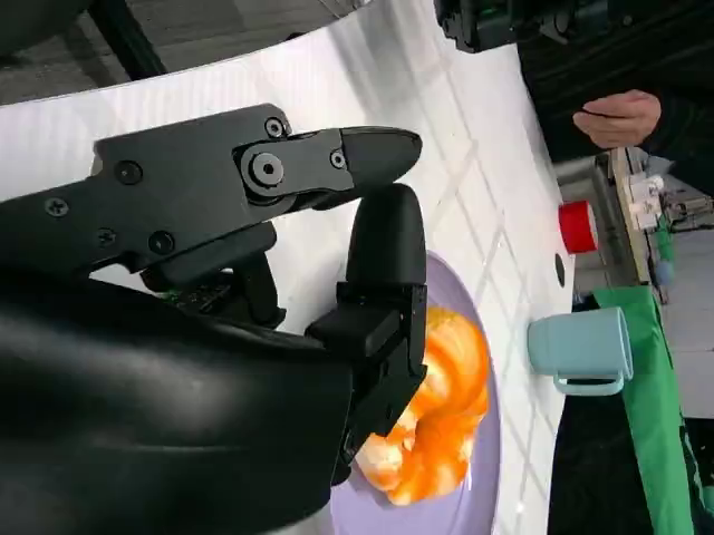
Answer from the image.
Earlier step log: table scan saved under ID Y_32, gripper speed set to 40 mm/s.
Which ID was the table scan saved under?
The table scan was saved under ID Y_32.
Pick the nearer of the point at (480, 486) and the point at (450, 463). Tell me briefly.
The point at (450, 463) is the nearer one.
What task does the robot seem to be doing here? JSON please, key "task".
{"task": "handling the food item on the plate"}
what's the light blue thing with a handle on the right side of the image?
It's a light blue mug.
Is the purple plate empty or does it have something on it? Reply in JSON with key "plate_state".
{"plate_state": "has something on it"}
